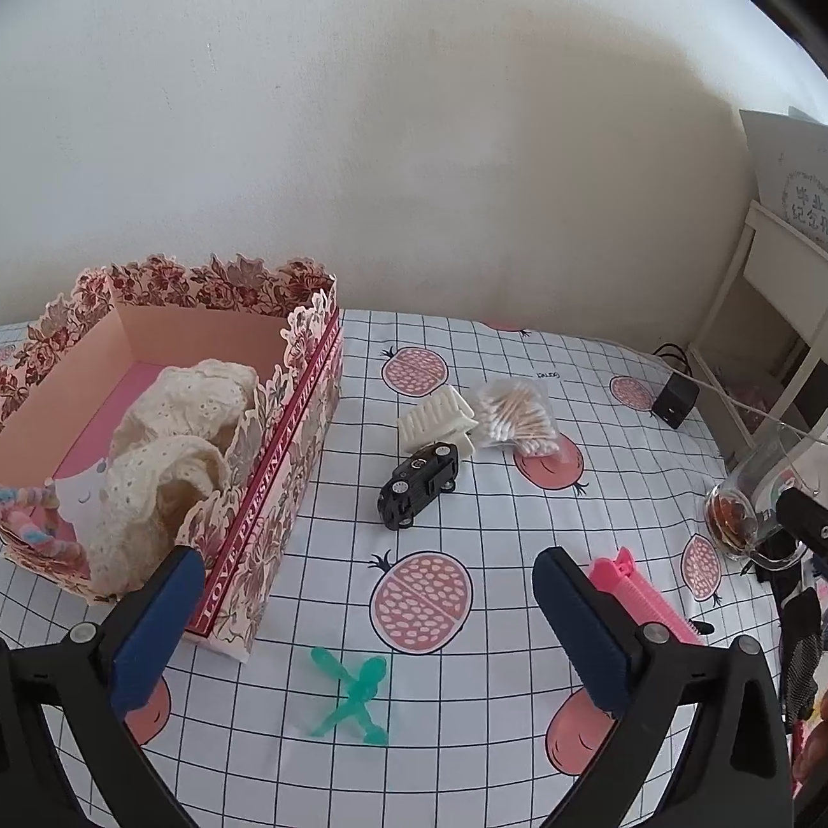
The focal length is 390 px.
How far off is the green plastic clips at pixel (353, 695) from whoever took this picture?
About 17.1 cm.
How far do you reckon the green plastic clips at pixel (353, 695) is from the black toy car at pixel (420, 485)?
Estimated: 13.2 cm.
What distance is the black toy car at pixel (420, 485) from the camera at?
Approximately 24.1 cm.
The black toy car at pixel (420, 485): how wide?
About 3.3 cm across.
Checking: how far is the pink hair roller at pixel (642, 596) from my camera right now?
The camera is 17.8 cm from the pink hair roller at pixel (642, 596).
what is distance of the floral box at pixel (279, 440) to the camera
It's 18.3 cm away.
